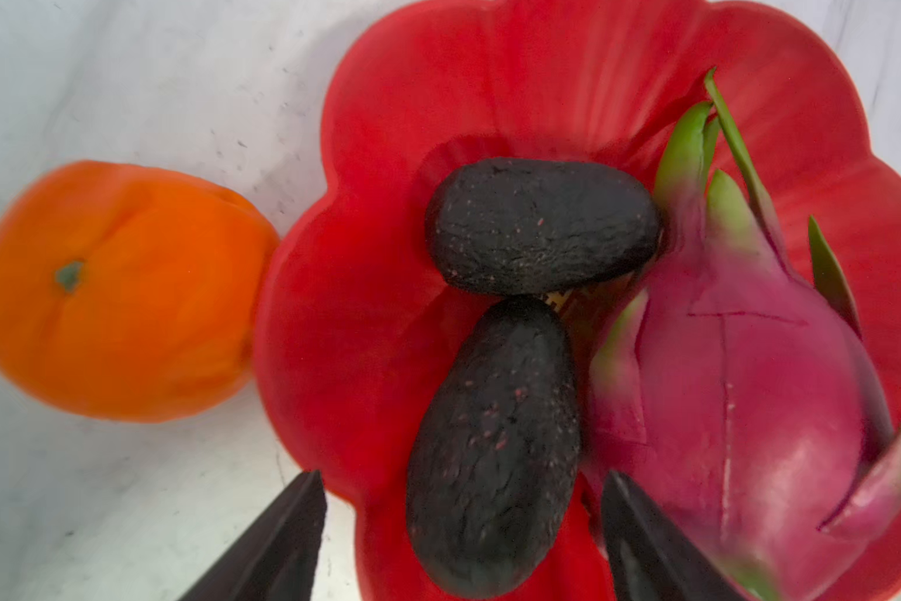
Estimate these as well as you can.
to reach the shallow glossy red scalloped bowl at column 583, row 18 the gripper should move how much each direction in its frame
Answer in a sentence.
Answer:
Travel 1.9 inches to the right, 4.0 inches up and 4.9 inches forward.
How far apart are the jaw tips and the pink-magenta scaly dragon fruit at column 752, row 401? Answer in a sentence.
Answer:
The fingertips are 3.1 inches from the pink-magenta scaly dragon fruit at column 752, row 401.
Gripper pointing at the round orange at column 115, row 291 with under 2 inches of offset from its axis?
Answer:
no
Tell me how much farther the gripper must advance to line up with the round orange at column 115, row 291. Answer in a sentence.
Answer:
The round orange at column 115, row 291 is 0.9 inches ahead.
